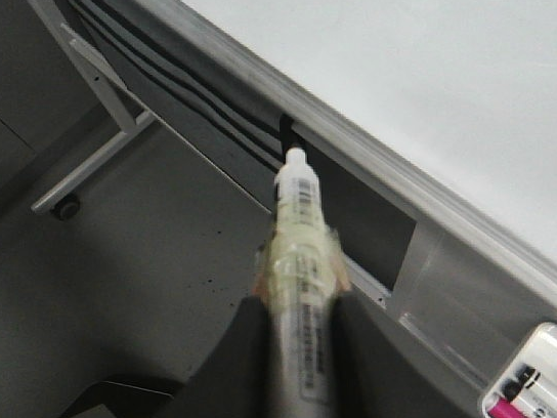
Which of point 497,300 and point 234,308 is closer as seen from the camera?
point 497,300

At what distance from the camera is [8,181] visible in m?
1.225

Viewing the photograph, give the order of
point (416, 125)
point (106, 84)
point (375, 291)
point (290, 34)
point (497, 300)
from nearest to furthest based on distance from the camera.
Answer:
point (416, 125)
point (290, 34)
point (497, 300)
point (375, 291)
point (106, 84)

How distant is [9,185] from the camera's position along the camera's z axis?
4.052 ft

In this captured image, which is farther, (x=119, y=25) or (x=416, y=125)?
(x=119, y=25)

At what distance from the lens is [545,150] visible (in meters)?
0.220

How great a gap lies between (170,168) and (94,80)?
29.7cm

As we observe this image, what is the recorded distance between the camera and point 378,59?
0.849ft

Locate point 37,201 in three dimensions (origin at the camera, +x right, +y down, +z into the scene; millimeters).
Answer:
(-592, -20, 1272)

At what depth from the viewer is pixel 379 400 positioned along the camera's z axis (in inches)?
2.90

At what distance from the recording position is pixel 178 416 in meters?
0.071

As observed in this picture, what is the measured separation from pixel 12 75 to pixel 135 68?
533mm

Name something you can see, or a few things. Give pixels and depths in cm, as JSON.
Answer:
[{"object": "marker", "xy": [302, 226], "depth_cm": 13.5}]

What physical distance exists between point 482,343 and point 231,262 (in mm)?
734

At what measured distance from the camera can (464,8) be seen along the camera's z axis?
221mm

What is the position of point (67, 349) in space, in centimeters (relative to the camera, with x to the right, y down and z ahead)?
(-46.1, 30.7, 113.7)

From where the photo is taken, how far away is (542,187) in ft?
0.748

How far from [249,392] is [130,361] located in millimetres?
1115
